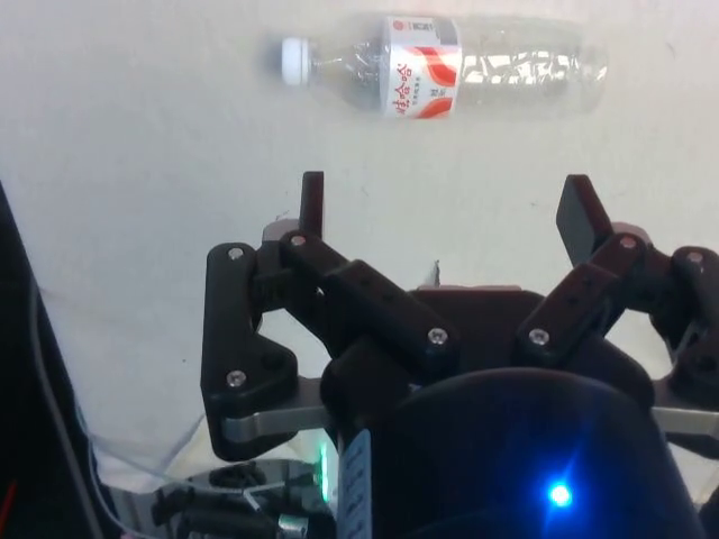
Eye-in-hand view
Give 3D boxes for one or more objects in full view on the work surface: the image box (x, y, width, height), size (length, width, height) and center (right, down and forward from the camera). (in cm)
clear plastic bottle: [282, 16, 325, 103], [23.0, 7.9, 6.3], [6.2, -13.9, 50.1] cm

